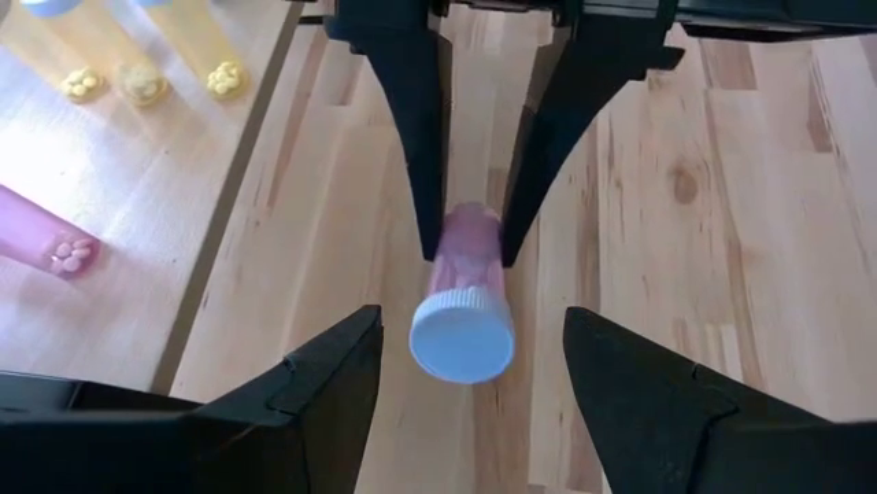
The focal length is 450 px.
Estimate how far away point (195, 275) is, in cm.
19.3
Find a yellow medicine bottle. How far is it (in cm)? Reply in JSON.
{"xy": [187, 25], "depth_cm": 20.4}
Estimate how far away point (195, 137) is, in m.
0.223
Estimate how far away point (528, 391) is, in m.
0.297
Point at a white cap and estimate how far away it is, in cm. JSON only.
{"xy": [473, 357], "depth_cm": 11.8}
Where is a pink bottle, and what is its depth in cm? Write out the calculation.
Pixel: (44, 242)
Edge pixels: (25, 263), (52, 214)
Apparent size = √((52 − 25)² + (263 − 214)²) = 56 px
Physical size ≈ 2.4 cm
Distance = focal length × physical size / apparent size = 450 × 2.4 / 56 = 19.3 cm
